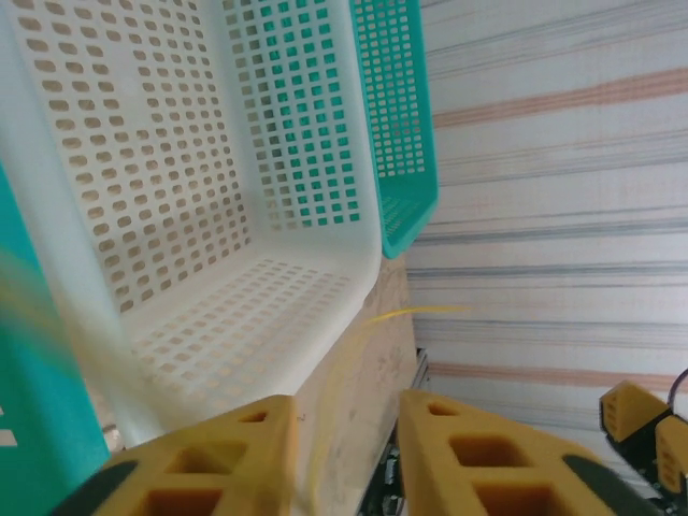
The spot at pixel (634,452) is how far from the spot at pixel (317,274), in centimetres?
34.4 centimetres.
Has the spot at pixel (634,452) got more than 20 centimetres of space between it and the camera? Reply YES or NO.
YES.
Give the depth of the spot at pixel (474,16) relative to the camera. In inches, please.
27.4 inches.
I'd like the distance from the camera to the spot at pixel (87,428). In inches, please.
4.8 inches.
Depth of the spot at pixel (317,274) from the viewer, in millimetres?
332 millimetres.
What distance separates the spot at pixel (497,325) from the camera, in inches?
33.5 inches.
